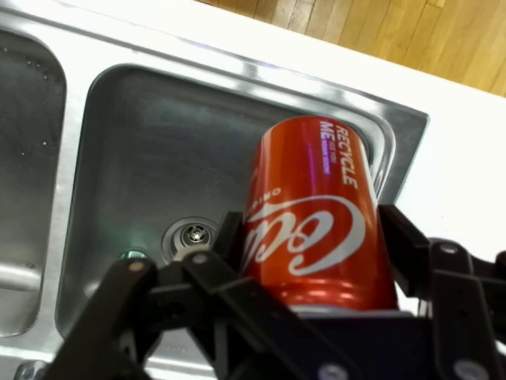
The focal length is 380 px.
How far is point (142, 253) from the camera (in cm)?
64.5
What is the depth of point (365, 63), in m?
0.444
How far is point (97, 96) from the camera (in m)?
0.455
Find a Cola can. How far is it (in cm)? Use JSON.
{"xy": [314, 257], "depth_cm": 12.4}
